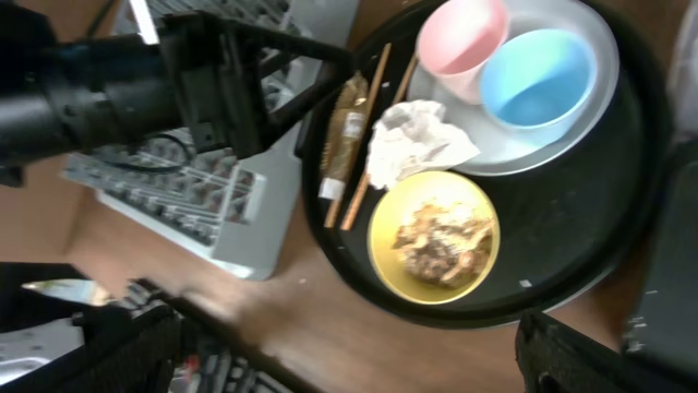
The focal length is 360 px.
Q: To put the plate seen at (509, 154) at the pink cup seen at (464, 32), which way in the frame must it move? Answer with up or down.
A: up
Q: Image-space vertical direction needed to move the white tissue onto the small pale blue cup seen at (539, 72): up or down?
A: up
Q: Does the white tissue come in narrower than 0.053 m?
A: no
